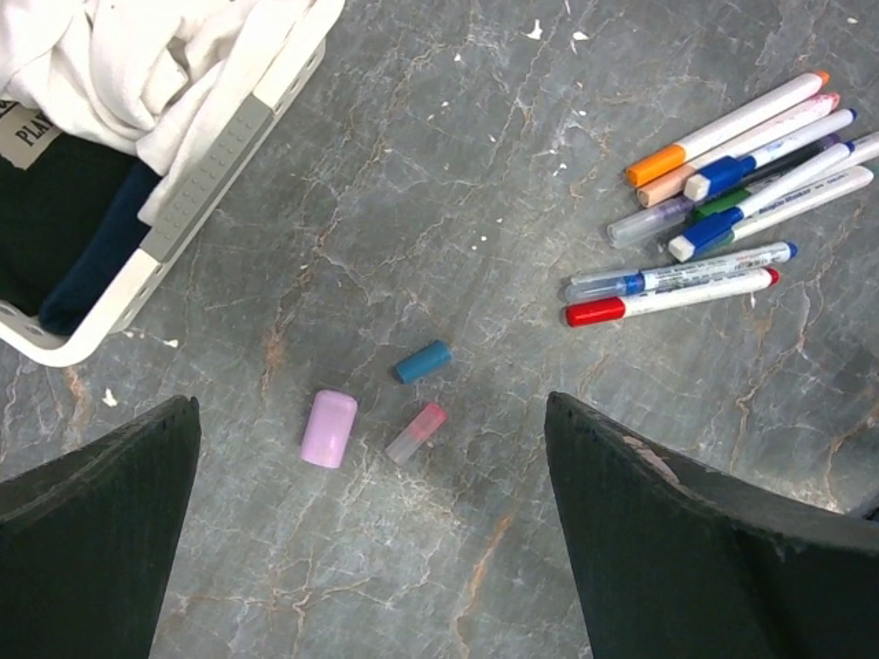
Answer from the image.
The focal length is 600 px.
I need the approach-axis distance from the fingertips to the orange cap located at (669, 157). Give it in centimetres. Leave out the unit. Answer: 20.1
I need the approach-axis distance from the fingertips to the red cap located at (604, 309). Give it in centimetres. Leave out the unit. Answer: 13.9
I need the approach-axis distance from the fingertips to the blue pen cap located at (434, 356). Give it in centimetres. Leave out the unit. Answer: 12.0
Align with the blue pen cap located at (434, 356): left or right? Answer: right
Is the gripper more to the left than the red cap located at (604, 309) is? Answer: Yes.
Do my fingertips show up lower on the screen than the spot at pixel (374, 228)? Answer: Yes.
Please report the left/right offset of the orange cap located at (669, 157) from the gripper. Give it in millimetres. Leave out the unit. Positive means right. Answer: 165
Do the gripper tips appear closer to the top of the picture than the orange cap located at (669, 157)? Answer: No.
